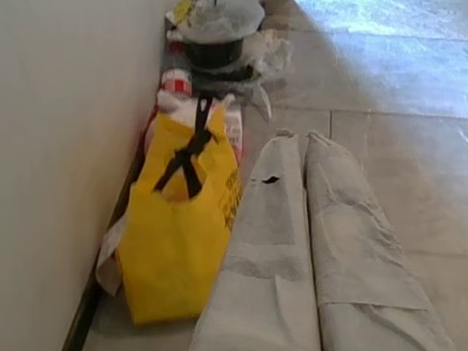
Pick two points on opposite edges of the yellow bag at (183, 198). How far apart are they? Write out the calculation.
Real span ≈ 34.6 cm
Edges: (152, 322), (208, 100)
Span in the image = sqrt((208 - 152)^2 + (322 - 100)^2) = 229 px
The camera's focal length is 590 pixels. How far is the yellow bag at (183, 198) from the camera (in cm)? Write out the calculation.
Distance = focal length * real span / span in the image = 590 * 34.6 / 229 = 89.1 cm
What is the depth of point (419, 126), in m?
1.301
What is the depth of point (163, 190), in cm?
83.7
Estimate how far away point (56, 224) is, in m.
0.779
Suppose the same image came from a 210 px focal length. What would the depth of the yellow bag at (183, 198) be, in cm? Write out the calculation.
Distance = focal length * real span / span in the image = 210 * 34.6 / 229 = 31.7 cm
